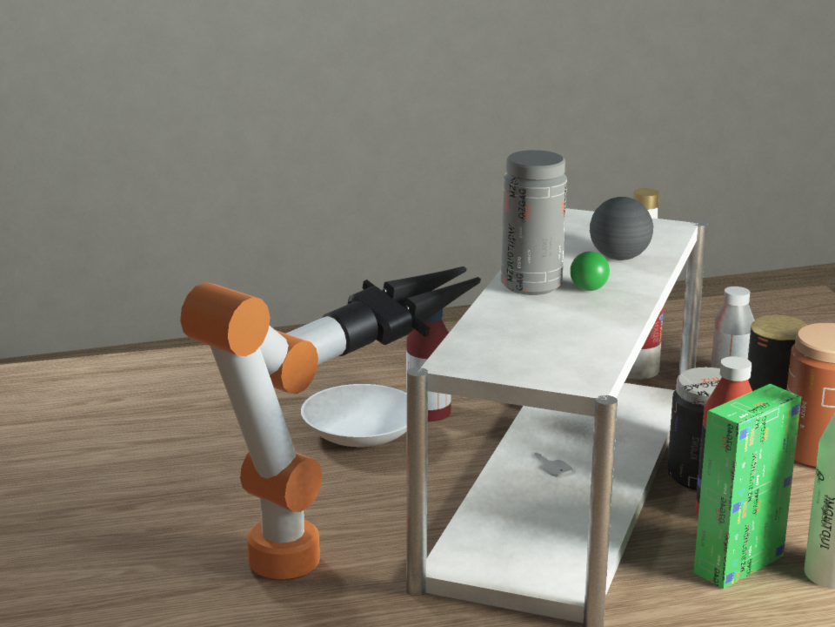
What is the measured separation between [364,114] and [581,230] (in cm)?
239.9

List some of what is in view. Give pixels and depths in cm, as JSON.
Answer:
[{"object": "jar", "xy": [533, 222], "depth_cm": 150.6}, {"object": "box", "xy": [746, 484], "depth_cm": 143.7}]

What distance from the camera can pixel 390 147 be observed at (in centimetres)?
411.5

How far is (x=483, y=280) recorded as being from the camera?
434.9 centimetres

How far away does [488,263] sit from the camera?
4333mm

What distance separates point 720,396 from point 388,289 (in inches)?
13.82

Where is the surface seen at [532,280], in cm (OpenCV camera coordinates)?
(11.4, -3.2, 152.9)

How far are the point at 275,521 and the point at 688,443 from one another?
0.45 meters

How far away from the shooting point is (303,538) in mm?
1480

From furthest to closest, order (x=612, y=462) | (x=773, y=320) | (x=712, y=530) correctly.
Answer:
1. (x=773, y=320)
2. (x=712, y=530)
3. (x=612, y=462)

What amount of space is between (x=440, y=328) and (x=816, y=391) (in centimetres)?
41.9

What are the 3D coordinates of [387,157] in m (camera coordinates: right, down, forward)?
(-0.080, -0.416, 4.123)

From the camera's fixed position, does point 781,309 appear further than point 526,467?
Yes

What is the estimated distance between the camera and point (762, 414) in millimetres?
1419

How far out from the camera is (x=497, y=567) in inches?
57.77

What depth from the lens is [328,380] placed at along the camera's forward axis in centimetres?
188.9

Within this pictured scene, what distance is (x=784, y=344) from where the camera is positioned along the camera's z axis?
1.72 m

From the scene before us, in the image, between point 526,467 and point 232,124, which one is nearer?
point 526,467
